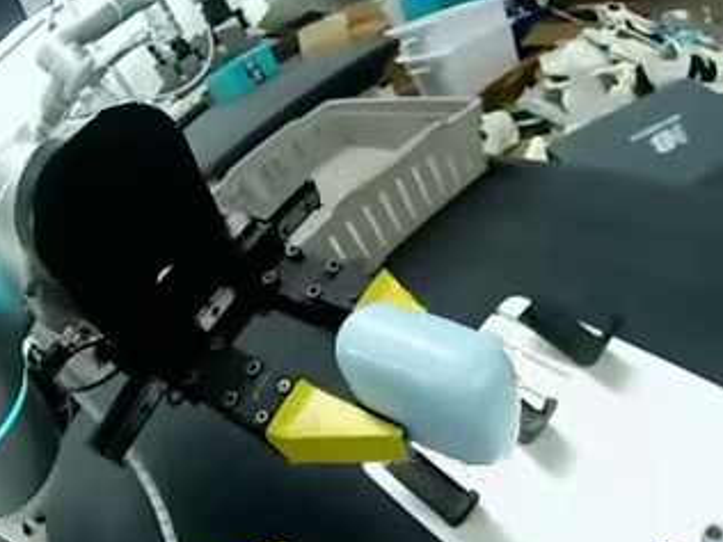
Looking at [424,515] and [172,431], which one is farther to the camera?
[172,431]

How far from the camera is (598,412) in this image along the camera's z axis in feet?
0.764

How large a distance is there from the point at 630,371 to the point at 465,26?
1.675 meters

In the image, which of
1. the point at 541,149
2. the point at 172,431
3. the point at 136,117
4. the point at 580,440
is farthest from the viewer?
the point at 541,149

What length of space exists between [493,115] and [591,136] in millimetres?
396

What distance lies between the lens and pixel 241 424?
14.1 cm

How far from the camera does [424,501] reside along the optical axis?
23.1cm

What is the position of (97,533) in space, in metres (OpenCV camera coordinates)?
(-0.304, 0.251, 0.409)

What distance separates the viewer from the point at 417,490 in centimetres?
23.3

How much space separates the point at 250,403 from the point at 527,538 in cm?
16.1

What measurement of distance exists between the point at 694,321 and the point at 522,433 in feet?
0.451

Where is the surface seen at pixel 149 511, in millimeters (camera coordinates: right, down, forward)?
(-212, 206, 384)

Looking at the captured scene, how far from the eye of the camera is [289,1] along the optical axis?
3726 mm

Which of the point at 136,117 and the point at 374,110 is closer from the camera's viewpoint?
the point at 136,117

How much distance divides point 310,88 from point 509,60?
0.848 metres

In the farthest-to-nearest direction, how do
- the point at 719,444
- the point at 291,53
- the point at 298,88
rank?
the point at 291,53 > the point at 298,88 > the point at 719,444

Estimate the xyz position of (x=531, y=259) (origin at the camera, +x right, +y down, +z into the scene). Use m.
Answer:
(0.132, -0.011, 0.362)

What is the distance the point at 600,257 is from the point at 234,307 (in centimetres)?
26.9

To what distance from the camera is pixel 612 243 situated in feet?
1.092

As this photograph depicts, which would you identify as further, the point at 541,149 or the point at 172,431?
the point at 541,149

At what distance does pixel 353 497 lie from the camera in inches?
11.17

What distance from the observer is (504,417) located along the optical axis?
11.1 cm

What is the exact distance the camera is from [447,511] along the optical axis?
22.0 centimetres
